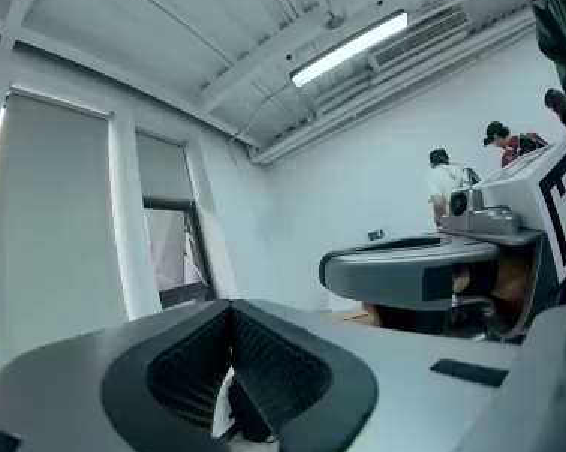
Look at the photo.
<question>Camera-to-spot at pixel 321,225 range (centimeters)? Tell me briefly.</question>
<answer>Estimated at 281.5cm.</answer>
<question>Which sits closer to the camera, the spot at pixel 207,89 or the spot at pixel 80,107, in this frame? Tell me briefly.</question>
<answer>The closer one is the spot at pixel 80,107.</answer>
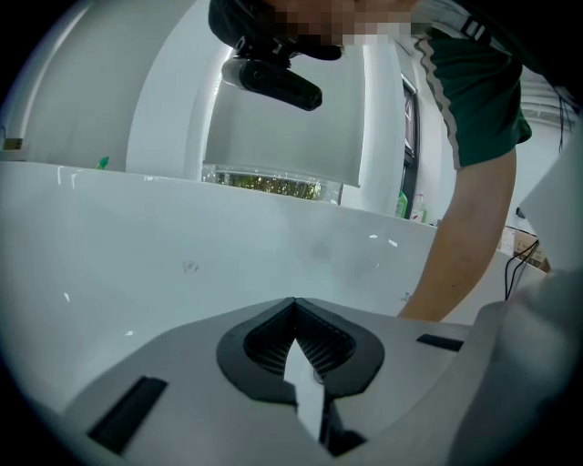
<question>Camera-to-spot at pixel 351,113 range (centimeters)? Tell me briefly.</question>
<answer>Estimated at 54.3cm.</answer>
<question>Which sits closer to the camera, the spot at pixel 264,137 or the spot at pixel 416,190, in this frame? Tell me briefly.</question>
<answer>The closer one is the spot at pixel 264,137.</answer>
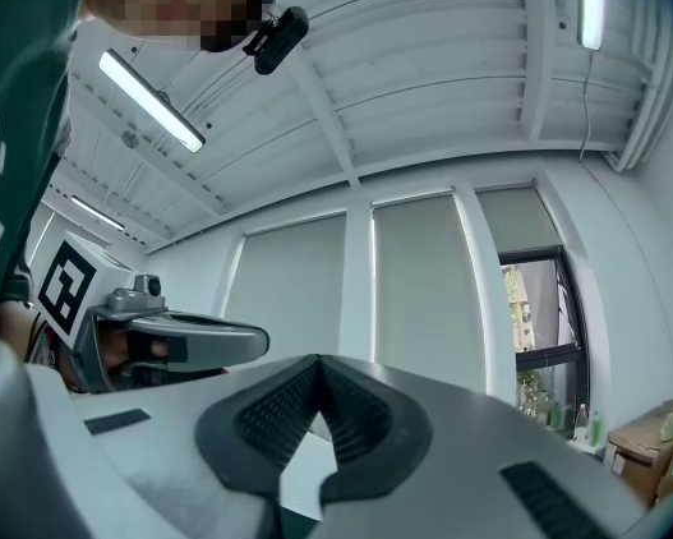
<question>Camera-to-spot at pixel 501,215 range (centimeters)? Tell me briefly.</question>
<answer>Estimated at 124.0cm.</answer>
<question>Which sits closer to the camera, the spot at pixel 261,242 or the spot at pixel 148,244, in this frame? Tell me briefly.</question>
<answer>The closer one is the spot at pixel 261,242.</answer>
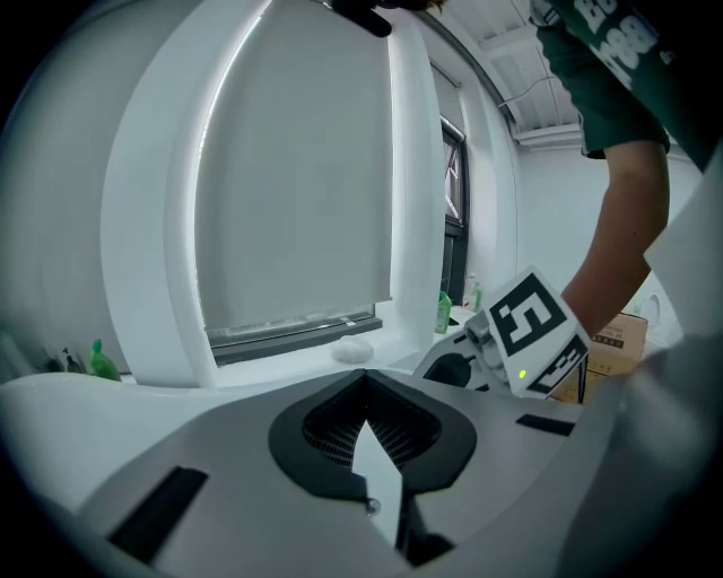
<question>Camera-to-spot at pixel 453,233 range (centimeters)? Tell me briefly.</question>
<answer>Estimated at 109.8cm.</answer>
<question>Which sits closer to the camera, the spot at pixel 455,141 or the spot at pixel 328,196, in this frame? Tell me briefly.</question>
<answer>The closer one is the spot at pixel 328,196.</answer>
